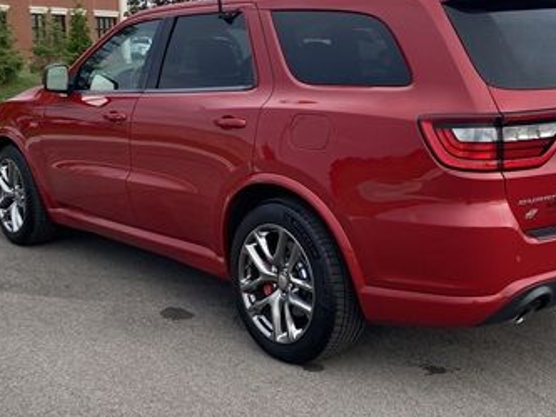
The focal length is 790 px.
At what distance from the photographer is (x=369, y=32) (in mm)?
3511

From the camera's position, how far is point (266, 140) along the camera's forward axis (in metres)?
3.76

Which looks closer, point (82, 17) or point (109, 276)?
point (109, 276)

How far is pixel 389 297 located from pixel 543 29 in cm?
140

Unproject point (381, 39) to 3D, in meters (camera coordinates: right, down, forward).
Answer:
(0.46, -0.76, 3.45)

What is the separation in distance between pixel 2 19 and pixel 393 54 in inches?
898

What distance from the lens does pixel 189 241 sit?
445 cm

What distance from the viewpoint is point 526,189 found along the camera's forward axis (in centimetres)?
314

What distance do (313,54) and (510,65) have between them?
974mm

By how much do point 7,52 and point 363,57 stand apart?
21.7m

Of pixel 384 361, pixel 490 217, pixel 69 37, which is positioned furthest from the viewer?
pixel 69 37

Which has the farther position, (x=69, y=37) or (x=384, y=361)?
(x=69, y=37)

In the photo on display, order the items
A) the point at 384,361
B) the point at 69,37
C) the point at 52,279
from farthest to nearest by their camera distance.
the point at 69,37
the point at 52,279
the point at 384,361

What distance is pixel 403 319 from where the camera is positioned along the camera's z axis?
11.2ft

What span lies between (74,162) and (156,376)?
2048mm

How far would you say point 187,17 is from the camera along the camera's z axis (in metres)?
4.57

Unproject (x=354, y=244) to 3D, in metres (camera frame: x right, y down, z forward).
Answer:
(0.34, 0.15, 3.44)

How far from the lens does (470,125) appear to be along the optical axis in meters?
3.06

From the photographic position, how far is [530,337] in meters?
4.07

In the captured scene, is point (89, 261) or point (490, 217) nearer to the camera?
point (490, 217)

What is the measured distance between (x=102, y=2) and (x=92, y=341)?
37328 millimetres

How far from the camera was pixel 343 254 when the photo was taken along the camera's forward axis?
3.51 meters

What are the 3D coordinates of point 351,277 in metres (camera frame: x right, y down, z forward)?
(0.33, 0.31, 3.52)
